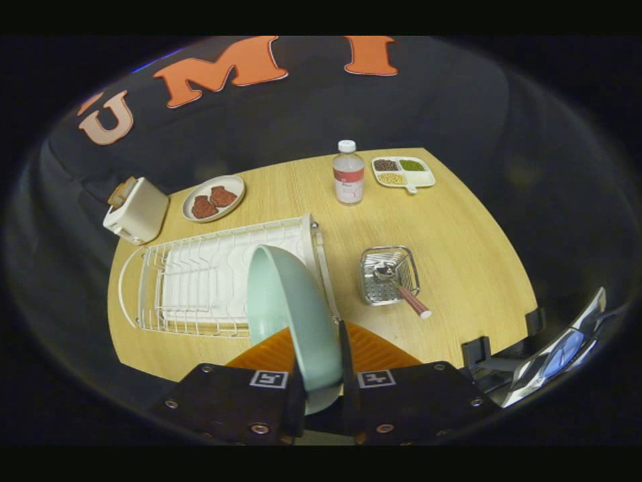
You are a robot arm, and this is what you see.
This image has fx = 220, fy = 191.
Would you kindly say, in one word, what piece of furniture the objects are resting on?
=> Table
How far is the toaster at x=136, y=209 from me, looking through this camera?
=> 0.431 metres
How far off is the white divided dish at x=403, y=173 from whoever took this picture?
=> 0.529 metres
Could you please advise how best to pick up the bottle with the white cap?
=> Grip its sides and keep it upright
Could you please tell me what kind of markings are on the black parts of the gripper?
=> Black and white square markers
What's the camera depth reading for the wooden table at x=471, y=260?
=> 0.404 metres
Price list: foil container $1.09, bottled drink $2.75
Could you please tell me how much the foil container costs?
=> The foil container costs $1.09.
